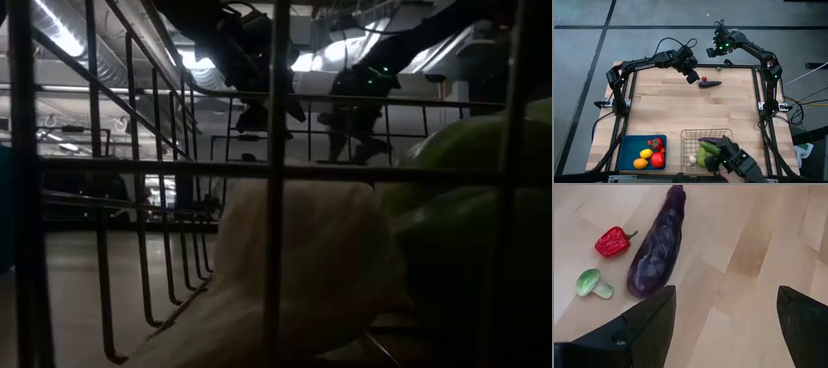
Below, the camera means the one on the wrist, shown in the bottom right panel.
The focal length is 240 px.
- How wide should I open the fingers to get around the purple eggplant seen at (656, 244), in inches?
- About 1.5in.
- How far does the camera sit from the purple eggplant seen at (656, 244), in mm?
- Roughly 258mm.
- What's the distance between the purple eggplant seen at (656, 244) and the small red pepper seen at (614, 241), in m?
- About 0.046m, straight-line.
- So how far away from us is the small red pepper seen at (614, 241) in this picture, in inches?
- Looks like 10.1in.
